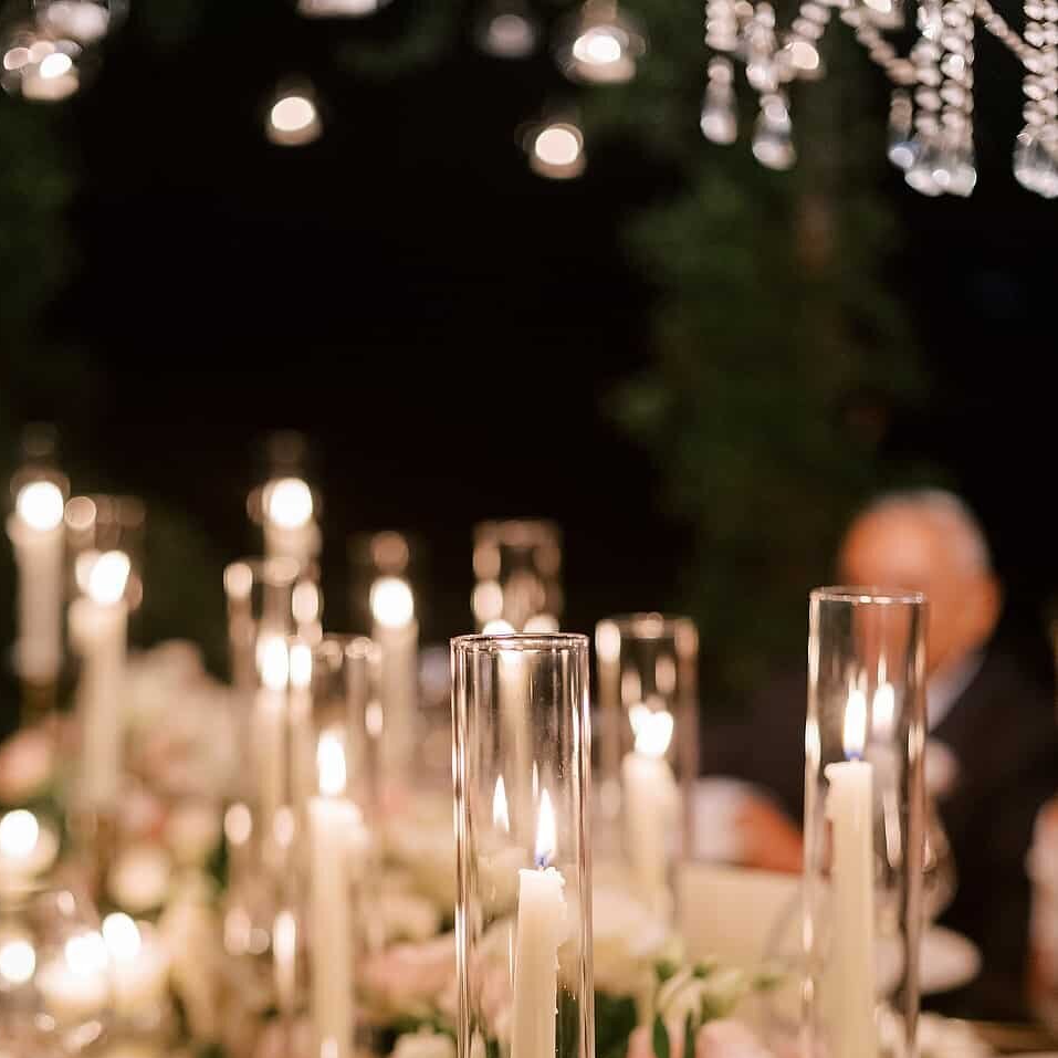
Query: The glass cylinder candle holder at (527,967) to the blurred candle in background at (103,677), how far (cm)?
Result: 111 cm.
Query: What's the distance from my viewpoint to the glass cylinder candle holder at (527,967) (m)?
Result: 1.30 m.
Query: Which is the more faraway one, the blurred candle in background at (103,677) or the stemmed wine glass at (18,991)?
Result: The blurred candle in background.
